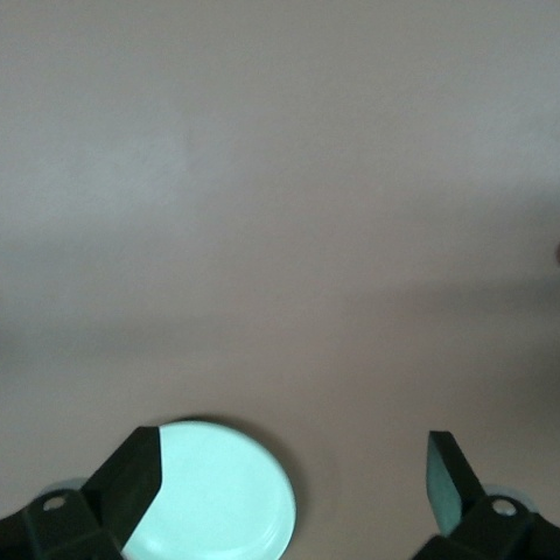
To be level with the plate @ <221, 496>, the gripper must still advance 30 cm.
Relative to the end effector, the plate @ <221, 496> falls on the left.
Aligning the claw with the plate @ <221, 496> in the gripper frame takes 10 cm to the left and 19 cm down.
